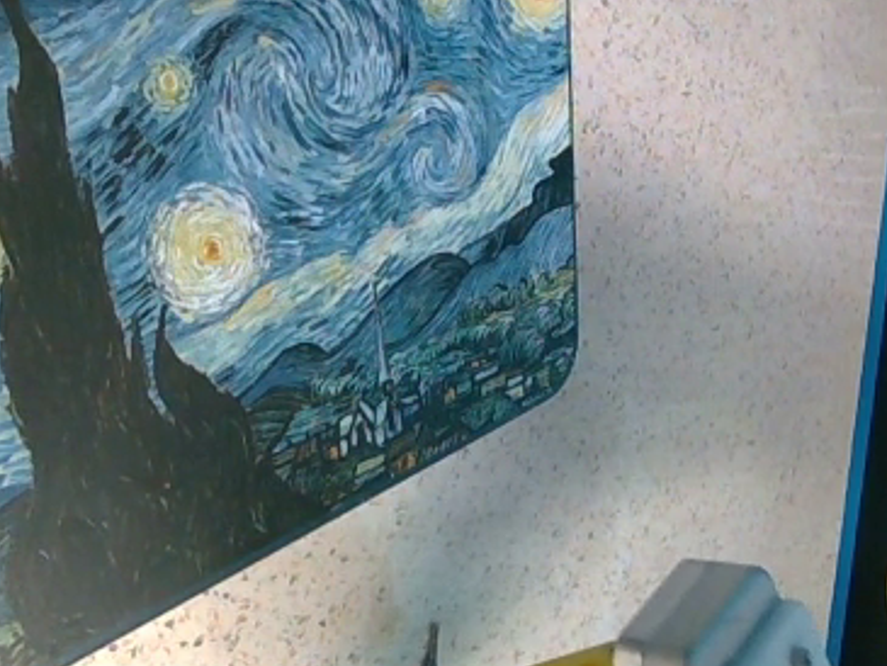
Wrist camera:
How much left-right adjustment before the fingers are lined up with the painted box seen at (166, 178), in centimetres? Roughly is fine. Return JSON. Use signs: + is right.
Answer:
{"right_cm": -4}
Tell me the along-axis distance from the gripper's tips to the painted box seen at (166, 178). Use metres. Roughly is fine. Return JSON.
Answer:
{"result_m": 0.07}
